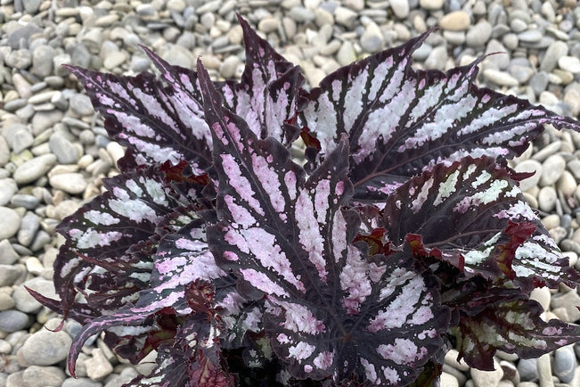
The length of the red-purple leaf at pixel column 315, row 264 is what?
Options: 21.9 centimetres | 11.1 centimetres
21.9 centimetres
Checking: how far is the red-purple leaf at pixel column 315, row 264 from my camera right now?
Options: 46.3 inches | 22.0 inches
22.0 inches
